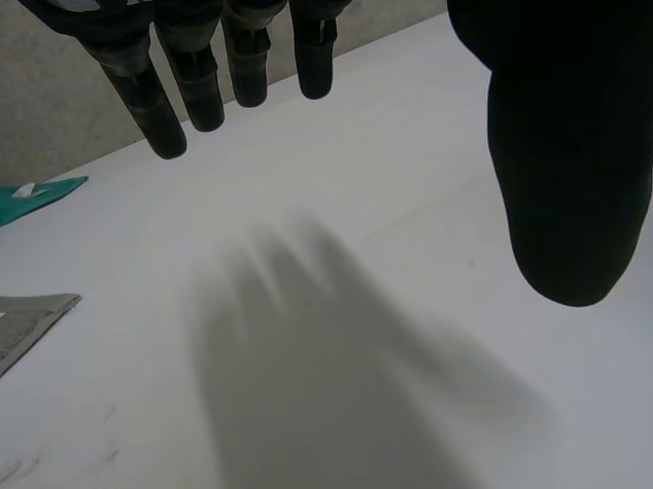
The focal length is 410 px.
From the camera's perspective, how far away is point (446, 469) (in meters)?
0.119

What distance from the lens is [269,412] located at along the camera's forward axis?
0.506 ft

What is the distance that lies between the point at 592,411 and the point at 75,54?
0.711 meters

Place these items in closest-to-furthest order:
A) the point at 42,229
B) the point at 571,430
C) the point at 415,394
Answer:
the point at 571,430 < the point at 415,394 < the point at 42,229

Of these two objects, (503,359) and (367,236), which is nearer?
(503,359)

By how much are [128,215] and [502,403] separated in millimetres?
353

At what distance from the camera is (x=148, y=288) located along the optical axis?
10.12 inches

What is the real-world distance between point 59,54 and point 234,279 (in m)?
0.547

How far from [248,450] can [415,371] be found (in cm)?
6.7

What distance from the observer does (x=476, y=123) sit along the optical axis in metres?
0.311

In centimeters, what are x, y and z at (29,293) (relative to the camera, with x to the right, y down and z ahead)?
(-22.4, 3.7, 30.2)

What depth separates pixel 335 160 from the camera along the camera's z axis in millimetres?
334

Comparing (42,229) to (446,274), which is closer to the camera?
(446,274)

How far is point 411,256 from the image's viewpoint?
0.205 metres

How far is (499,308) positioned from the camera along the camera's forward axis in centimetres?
16.2

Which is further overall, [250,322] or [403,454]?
[250,322]

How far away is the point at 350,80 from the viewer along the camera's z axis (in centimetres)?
53.9

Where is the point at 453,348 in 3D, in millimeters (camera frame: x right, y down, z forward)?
(48, 40, 153)

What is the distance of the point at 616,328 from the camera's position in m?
0.140

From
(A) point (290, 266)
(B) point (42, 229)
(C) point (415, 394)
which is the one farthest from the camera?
(B) point (42, 229)

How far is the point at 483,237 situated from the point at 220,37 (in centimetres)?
60.3

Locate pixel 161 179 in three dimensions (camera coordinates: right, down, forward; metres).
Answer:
(-0.180, -0.071, 0.440)

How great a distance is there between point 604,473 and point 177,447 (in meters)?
0.141
